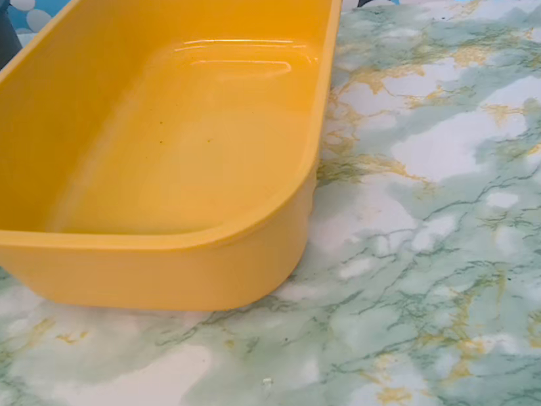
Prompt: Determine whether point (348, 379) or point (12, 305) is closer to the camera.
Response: point (348, 379)

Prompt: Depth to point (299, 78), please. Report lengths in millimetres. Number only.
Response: 321

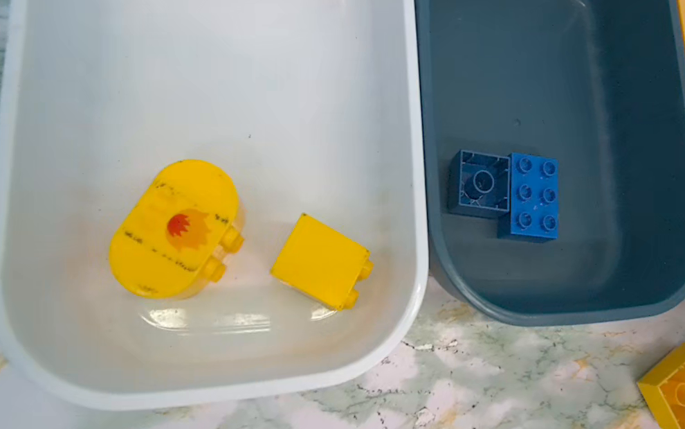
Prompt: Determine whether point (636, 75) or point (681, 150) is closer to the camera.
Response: point (681, 150)

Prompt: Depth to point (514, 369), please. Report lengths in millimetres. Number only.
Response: 267

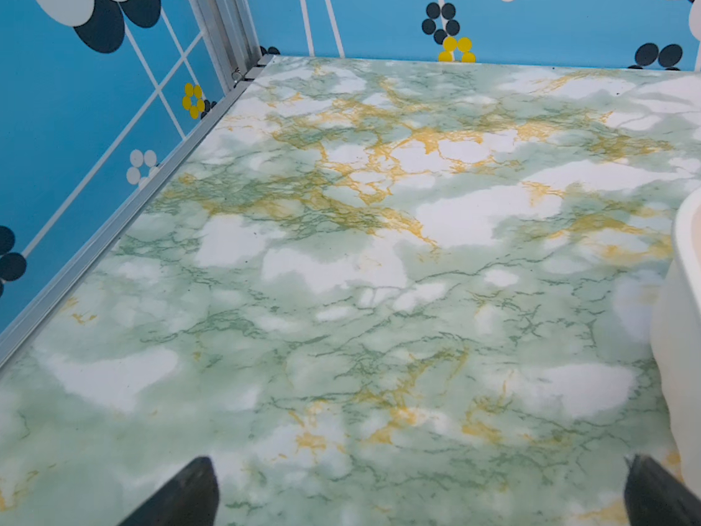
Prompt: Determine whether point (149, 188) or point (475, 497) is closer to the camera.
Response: point (475, 497)

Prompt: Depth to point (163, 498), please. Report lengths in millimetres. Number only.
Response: 86

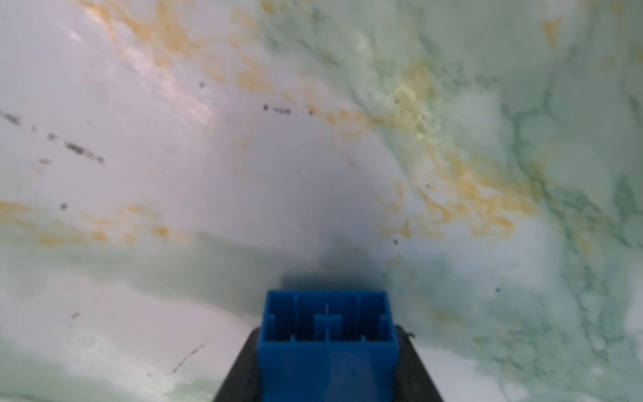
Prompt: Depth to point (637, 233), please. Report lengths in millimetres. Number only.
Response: 94

